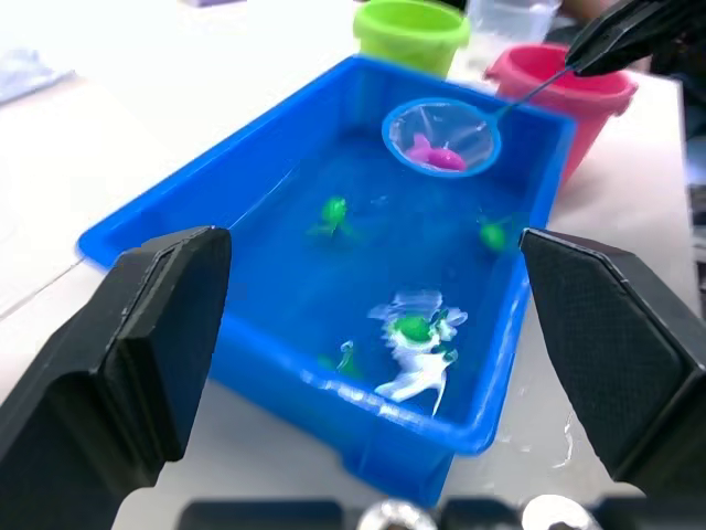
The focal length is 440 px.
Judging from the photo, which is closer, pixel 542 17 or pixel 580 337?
pixel 580 337

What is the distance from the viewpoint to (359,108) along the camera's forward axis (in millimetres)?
393

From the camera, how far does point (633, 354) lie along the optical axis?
2.46 inches

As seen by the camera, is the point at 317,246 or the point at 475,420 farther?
the point at 317,246

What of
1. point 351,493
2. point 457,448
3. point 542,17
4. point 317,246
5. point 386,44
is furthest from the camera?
point 542,17

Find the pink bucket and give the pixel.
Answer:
[564, 94]

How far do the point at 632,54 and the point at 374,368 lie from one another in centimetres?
23.3

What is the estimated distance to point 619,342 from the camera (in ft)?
0.215

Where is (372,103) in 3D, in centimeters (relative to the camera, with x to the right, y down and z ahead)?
(2.0, -14.7, 38.7)

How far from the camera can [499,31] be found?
1.811 feet

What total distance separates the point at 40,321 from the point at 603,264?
0.915ft

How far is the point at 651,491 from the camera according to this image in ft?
0.212

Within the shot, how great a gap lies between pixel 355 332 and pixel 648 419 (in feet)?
0.591

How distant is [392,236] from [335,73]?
152mm

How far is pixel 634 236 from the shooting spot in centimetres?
35.4

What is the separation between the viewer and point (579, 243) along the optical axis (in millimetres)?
78

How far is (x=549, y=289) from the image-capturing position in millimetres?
87

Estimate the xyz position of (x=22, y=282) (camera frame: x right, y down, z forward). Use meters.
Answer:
(-0.188, 0.009, 0.246)
